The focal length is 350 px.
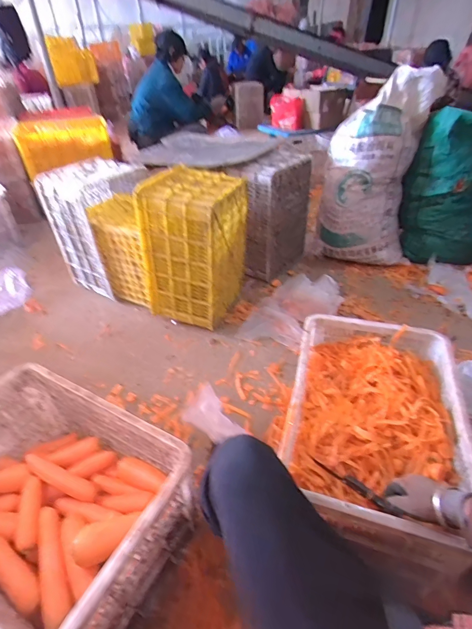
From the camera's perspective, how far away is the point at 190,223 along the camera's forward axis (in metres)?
1.091

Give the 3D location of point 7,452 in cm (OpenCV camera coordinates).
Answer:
(-56.8, 34.4, 86.4)

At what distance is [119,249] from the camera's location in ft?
4.306

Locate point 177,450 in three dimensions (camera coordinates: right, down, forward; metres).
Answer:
(-0.114, 0.262, 0.670)

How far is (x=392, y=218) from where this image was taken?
5.205 ft

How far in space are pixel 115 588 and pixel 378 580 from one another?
1.393 feet

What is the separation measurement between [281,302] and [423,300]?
58.3 cm

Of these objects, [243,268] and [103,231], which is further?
[243,268]

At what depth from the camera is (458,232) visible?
152.2 centimetres

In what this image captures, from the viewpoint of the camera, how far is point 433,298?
4.716ft

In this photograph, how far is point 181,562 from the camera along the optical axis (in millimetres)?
736

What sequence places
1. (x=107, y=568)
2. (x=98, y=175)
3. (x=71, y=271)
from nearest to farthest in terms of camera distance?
(x=107, y=568), (x=98, y=175), (x=71, y=271)

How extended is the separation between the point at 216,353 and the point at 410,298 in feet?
2.735

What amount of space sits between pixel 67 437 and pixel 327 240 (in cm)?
135.1

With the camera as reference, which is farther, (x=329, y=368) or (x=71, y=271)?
(x=71, y=271)

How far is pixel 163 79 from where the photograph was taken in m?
2.199

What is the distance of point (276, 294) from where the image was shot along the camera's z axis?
143.3 centimetres

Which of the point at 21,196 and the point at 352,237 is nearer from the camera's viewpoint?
the point at 352,237

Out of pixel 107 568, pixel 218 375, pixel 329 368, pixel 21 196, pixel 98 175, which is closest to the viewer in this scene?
pixel 107 568

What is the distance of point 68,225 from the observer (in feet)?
4.520

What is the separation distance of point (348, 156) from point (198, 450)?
4.387 feet

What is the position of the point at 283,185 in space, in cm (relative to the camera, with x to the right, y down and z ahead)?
(18.9, -50.9, 137.5)

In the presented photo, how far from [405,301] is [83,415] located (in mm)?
1254
